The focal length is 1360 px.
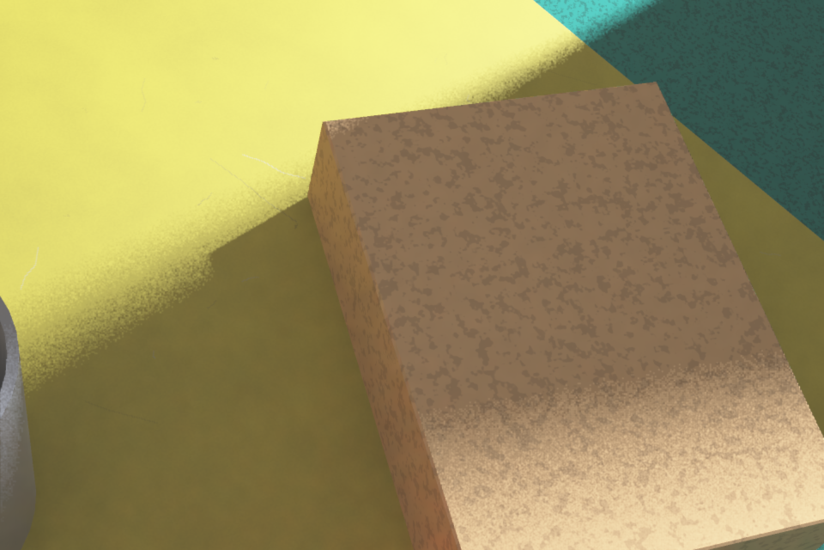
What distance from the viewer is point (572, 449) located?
41.4 cm

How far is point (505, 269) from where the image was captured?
44.5cm

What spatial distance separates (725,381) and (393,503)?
0.11m

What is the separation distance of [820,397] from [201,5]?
0.921 feet

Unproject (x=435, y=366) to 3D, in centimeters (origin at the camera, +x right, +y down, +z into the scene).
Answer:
(0.7, 2.8, 42.1)

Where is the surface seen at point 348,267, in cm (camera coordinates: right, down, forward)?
(-2.1, -0.2, 46.0)

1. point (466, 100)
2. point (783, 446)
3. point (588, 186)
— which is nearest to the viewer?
point (783, 446)

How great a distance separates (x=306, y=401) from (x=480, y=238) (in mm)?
80

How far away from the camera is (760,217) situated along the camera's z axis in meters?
0.54

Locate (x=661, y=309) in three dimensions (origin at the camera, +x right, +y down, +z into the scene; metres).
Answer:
(0.082, 0.011, 0.448)

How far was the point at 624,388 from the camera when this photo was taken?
42.9 cm

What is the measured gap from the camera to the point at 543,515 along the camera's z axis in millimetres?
401

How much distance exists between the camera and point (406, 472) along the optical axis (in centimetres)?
43.0

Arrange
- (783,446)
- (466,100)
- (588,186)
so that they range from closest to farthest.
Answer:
1. (783,446)
2. (588,186)
3. (466,100)

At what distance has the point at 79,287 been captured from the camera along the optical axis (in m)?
0.46

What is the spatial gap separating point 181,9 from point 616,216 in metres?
0.20

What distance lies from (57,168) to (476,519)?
0.20m

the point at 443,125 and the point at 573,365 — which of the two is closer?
the point at 573,365

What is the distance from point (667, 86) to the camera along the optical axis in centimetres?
56.4

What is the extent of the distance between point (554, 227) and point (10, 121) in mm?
201

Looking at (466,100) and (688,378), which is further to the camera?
(466,100)

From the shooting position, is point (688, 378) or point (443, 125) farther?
point (443, 125)

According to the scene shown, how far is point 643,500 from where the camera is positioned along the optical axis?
40.9 centimetres
